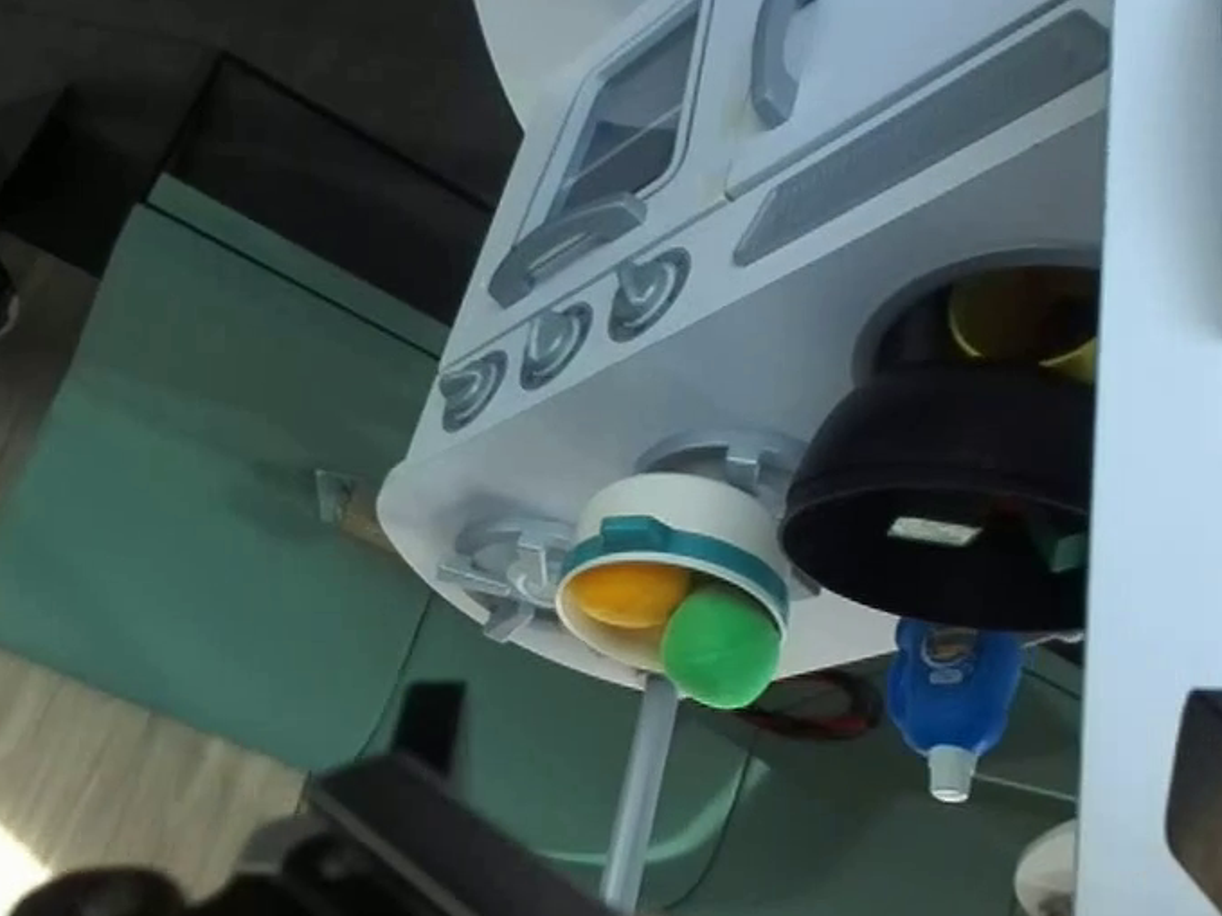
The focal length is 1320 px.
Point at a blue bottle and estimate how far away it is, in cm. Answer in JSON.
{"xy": [952, 686], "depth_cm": 73.2}
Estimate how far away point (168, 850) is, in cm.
218.1
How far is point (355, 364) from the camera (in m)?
2.424
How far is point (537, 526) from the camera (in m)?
0.847
